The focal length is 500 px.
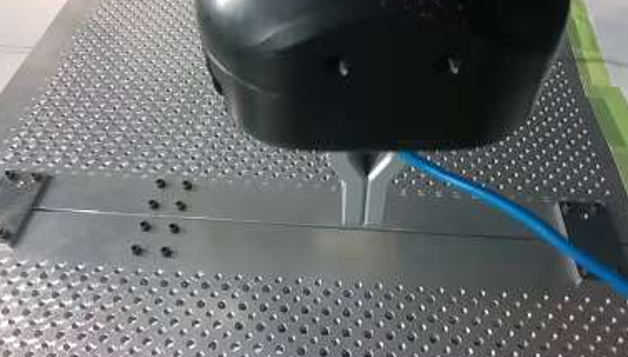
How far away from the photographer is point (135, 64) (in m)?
0.73

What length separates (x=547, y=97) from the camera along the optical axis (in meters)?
0.68

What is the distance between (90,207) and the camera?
559mm

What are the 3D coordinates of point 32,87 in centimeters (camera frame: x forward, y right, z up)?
(69.6, -37.8, 12.2)

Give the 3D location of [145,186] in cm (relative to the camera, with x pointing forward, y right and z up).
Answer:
(57.9, -19.1, -0.9)

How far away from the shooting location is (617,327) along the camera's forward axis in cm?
46.3

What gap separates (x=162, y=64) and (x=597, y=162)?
0.59 metres

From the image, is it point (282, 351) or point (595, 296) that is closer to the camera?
point (282, 351)

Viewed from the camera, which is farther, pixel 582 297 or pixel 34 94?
pixel 34 94

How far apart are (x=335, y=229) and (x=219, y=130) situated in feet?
0.68

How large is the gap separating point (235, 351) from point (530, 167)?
39.5cm

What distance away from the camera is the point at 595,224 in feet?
1.76

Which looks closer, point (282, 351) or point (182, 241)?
point (282, 351)

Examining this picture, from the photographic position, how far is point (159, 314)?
1.554 feet

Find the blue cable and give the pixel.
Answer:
(533,222)

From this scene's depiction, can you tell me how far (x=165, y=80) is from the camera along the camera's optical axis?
2.316 ft

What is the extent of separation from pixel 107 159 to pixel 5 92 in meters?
0.21

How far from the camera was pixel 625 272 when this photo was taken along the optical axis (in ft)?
1.65
